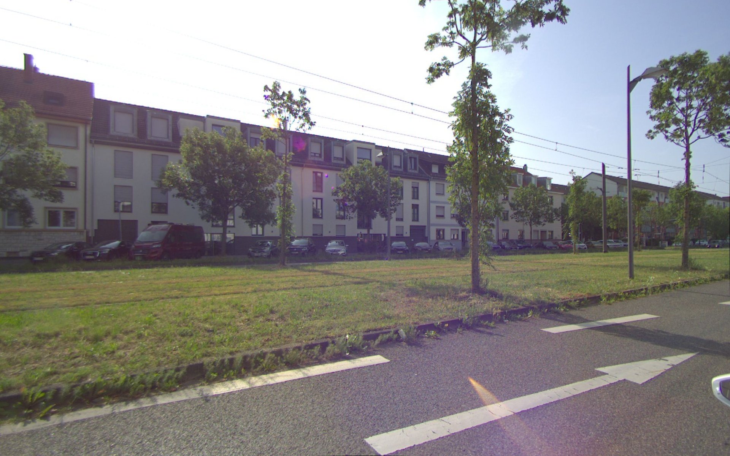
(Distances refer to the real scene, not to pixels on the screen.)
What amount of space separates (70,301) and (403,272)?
8582 millimetres

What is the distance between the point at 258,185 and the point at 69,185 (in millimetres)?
14552

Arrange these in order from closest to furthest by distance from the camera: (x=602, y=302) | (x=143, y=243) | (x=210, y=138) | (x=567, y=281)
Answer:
(x=602, y=302), (x=567, y=281), (x=143, y=243), (x=210, y=138)

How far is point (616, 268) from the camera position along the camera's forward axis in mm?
13284

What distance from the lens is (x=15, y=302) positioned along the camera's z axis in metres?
6.96

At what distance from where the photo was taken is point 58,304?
6.81 metres

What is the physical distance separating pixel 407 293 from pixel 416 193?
1676 inches

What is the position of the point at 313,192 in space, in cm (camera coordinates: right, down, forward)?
(-601, -402, 4113)

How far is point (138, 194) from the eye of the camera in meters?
31.8

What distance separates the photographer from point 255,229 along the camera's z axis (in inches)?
1488

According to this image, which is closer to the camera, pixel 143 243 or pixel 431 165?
pixel 143 243

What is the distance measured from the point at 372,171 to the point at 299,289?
26.6 m

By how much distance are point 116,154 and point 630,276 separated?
3577 cm

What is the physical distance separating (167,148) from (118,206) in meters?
6.13

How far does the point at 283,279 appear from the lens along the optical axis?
1044 centimetres

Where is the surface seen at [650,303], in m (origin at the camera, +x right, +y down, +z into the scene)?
(5.74, 1.42, 7.59)

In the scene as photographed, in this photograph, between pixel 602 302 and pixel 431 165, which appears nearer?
pixel 602 302

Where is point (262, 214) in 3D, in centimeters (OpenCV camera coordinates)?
(-755, -108, 2680)

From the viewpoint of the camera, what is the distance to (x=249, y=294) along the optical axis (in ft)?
24.4

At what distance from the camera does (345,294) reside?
749cm

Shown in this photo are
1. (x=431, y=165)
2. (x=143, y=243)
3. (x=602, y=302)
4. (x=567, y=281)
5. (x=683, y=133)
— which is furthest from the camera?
(x=431, y=165)

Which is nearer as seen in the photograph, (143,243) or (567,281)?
(567,281)

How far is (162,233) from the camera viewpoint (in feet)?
75.9
